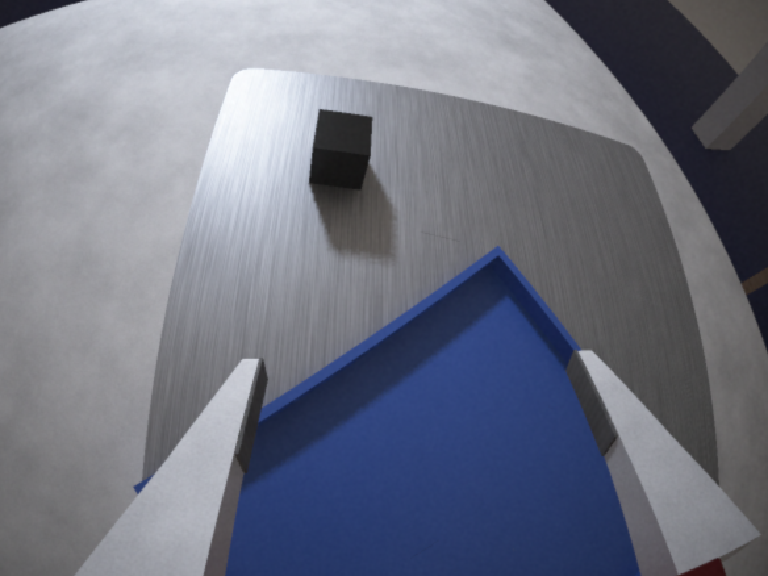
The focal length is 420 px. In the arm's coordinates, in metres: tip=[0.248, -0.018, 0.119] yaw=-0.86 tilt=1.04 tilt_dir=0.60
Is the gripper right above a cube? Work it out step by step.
Cube: at (341, 149)
Going straight down, the gripper lands at: (370, 405)
Gap right in the image ~ -0.020 m
Gap up in the image ~ 0.131 m
Image right, in the arm's axes = (cos(yaw), sin(yaw)) = (cos(-0.86), sin(-0.86)) = (0.652, -0.758)
Image up, in the arm's axes = (-sin(yaw), cos(yaw)) = (0.758, 0.652)
Move = gap right * image right + gap up * image up = -0.020 * (0.652, -0.758) + 0.131 * (0.758, 0.652) = (0.086, 0.101) m
Goal = tip + move = (0.248, -0.018) + (0.086, 0.101) = (0.334, 0.083) m
Length of the move = sqrt(0.086**2 + 0.101**2) = 0.133 m
Lined up (within 0.02 m)? 0.133 >= 0.02, so no
